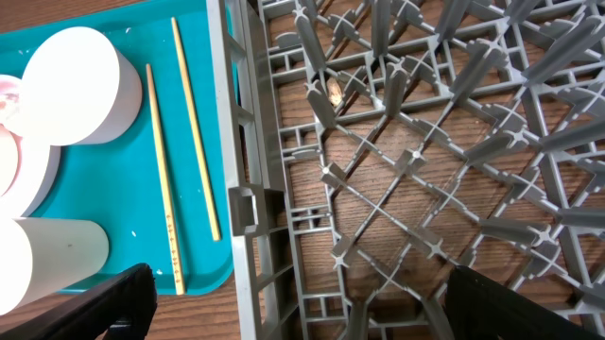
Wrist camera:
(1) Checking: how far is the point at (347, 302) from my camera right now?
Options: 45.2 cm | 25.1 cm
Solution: 25.1 cm
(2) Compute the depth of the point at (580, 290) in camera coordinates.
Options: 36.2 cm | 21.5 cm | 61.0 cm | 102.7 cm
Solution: 21.5 cm
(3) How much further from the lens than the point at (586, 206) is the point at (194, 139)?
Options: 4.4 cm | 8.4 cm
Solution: 8.4 cm
